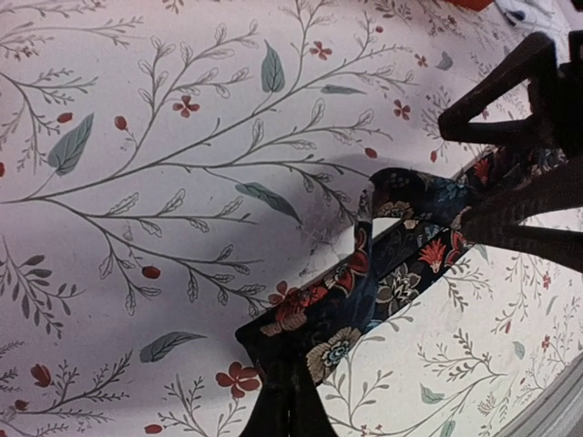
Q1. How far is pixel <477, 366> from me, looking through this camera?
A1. 17.7 cm.

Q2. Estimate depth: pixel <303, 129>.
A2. That's 15.7 cm.

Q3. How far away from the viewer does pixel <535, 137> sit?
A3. Approximately 13.2 cm.

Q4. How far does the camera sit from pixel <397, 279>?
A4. Pixel <397, 279> sits about 15.7 cm away.

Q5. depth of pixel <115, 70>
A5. Approximately 13.1 cm.

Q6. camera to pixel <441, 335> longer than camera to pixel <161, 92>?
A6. Yes

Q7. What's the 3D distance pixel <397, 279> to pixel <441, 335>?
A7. Looks like 5.7 cm.

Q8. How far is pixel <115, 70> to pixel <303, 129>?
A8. approx 10.5 cm

